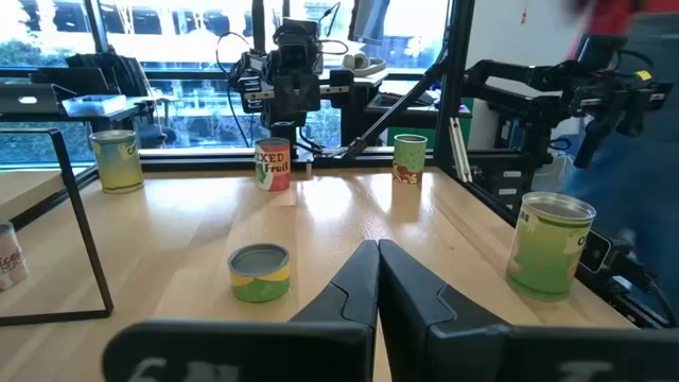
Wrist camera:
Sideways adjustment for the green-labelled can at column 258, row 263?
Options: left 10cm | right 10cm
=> left 10cm
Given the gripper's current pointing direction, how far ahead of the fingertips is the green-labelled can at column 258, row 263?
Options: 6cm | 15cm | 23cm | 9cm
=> 23cm
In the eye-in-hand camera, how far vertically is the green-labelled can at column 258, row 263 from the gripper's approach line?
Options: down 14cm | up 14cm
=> down 14cm
